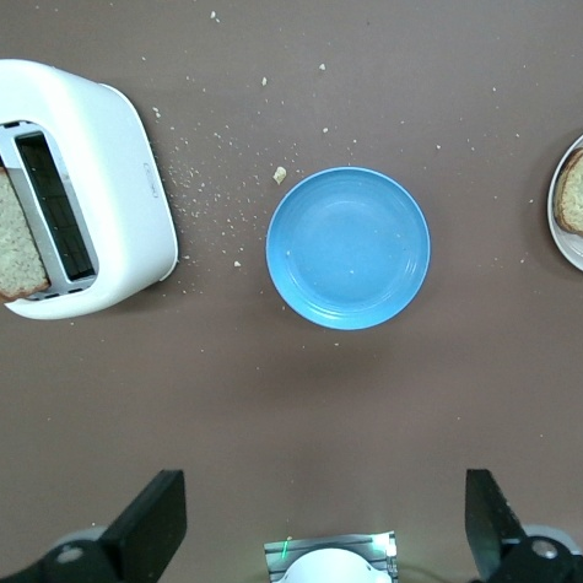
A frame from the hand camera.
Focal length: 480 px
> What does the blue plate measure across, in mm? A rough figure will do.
195
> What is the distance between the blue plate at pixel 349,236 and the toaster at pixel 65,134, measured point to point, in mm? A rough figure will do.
309
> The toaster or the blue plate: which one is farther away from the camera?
blue plate
